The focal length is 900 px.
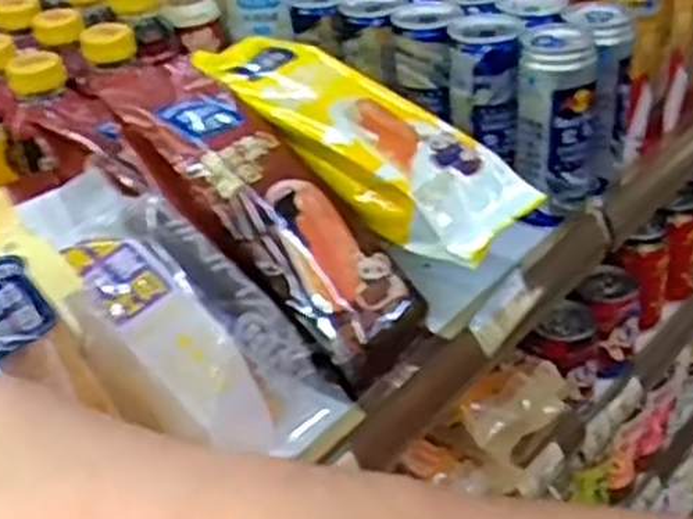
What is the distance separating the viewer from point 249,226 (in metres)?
0.518

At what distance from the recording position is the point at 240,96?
0.578 m

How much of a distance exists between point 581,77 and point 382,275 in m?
0.183

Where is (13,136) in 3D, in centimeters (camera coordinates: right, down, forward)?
(-25.3, -9.3, 67.7)

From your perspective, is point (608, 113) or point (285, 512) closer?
point (285, 512)

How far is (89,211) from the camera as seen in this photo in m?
0.500

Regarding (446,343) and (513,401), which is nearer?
(446,343)

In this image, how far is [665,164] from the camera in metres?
0.812

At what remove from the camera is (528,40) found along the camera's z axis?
0.578 m

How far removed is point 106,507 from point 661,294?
2.532ft

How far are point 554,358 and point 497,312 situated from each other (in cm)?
23.3

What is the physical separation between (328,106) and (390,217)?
89 mm

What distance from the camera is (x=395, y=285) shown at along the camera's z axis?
0.536 metres

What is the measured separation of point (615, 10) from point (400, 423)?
0.316 m

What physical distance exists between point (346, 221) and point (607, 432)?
1.422 feet

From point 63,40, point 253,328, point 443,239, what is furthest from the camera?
point 63,40

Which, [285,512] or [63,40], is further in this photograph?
[63,40]

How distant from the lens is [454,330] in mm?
552

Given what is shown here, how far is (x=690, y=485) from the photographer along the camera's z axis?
1368 millimetres

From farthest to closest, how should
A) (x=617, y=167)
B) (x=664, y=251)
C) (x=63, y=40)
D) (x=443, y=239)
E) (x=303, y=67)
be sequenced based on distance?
(x=664, y=251) → (x=63, y=40) → (x=617, y=167) → (x=303, y=67) → (x=443, y=239)

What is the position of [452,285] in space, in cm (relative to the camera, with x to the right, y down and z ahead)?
(6.9, 1.7, 58.7)

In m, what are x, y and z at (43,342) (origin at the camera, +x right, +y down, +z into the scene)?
(-0.134, 0.037, 0.394)

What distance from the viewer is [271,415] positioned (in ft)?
1.498
